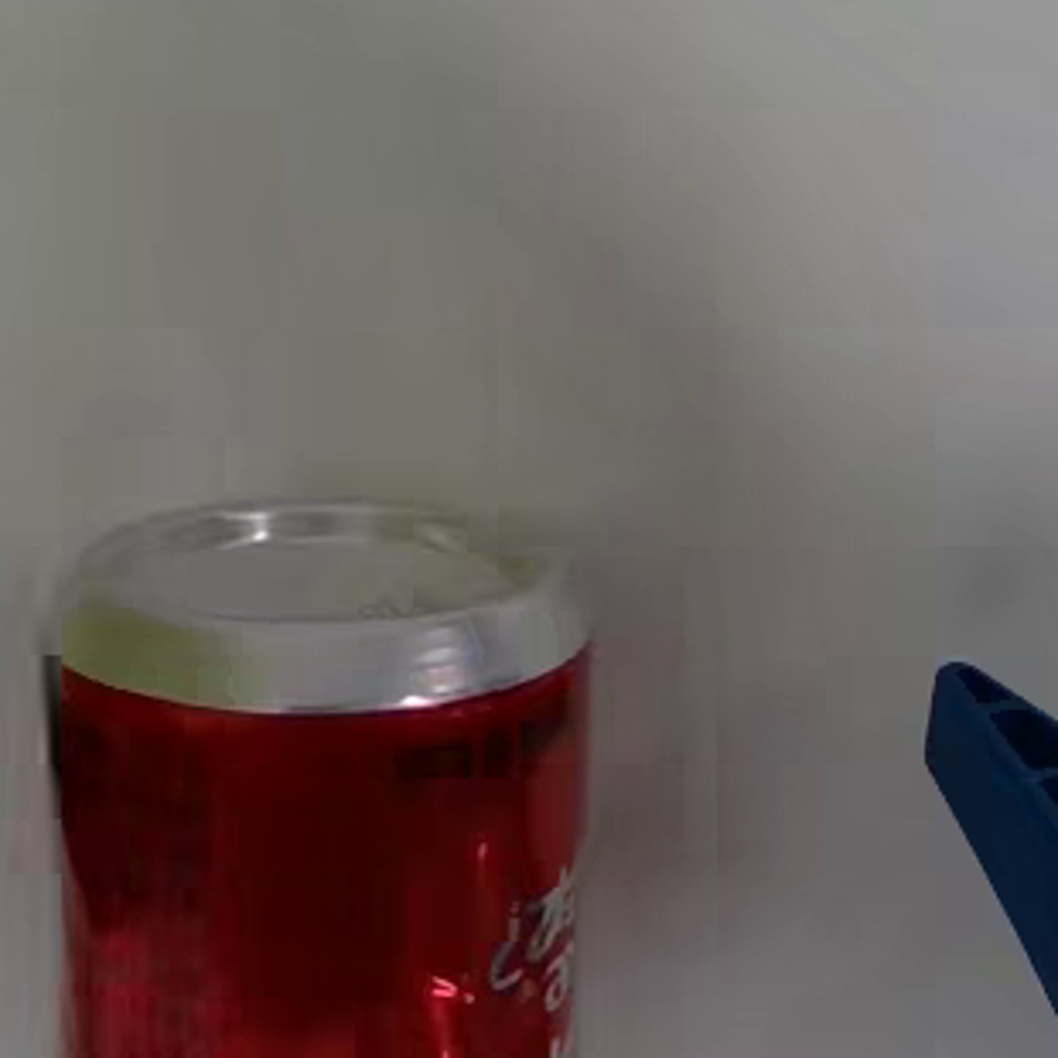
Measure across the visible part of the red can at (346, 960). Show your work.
Real size: about 4.5 cm
Edge pixels: (66, 960), (571, 960)
Size in the image = 571 - 66 = 505 px
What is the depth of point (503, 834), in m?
0.111
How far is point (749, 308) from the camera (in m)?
0.150
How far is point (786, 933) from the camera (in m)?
0.156
